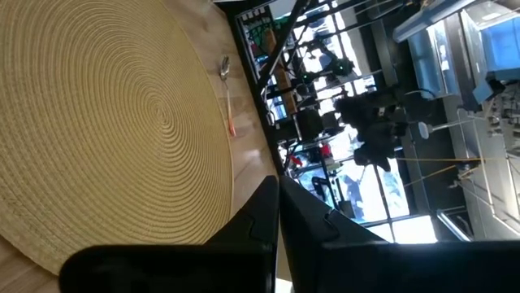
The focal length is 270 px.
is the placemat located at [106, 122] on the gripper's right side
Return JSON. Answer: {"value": false}
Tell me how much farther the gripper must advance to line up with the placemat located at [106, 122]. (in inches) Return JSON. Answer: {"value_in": 4.8}
